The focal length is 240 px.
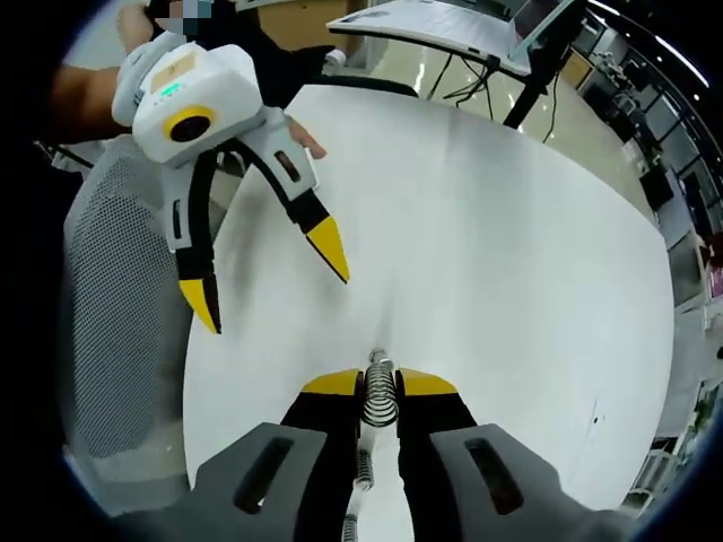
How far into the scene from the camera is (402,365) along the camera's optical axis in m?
0.211

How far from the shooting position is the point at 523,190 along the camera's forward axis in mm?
285

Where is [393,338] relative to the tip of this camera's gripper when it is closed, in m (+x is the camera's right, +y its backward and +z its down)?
(0.017, -0.092, 0.004)

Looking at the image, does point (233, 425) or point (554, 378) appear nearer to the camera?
point (233, 425)

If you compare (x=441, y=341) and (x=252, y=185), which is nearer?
(x=441, y=341)

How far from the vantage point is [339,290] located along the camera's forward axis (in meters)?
0.228

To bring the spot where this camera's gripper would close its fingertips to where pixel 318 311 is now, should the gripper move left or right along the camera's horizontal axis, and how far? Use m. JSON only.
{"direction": "left", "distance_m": 0.054}

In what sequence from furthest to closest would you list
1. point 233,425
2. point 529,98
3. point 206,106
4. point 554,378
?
point 529,98, point 554,378, point 233,425, point 206,106

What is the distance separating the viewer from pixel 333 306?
0.223 metres

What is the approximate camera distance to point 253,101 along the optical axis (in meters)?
0.091

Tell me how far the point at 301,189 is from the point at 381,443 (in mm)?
230

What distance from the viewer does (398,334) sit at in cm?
21.9

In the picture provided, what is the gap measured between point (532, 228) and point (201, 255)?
0.361m

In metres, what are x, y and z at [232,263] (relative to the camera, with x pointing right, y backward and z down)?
(-0.150, -0.229, -0.004)

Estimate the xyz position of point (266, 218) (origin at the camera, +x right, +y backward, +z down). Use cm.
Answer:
(-11.7, -24.6, -5.5)

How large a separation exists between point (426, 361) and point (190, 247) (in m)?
0.219

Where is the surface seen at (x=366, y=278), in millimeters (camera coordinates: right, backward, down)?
(-4, -233, 10)

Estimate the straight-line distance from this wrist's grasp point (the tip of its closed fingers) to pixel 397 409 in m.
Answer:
0.042

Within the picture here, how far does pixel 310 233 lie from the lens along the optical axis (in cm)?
15.1

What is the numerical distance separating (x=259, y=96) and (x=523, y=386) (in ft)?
1.126

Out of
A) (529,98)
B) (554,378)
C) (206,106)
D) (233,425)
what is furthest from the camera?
(529,98)

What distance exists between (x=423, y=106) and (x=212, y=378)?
472 mm

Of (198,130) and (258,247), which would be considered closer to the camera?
(198,130)

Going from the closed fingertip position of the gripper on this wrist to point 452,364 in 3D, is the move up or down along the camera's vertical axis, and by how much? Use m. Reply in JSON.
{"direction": "down", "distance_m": 0.033}

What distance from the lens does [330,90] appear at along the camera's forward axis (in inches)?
12.77

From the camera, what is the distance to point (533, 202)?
281 millimetres

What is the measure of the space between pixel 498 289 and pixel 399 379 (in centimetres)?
19.1
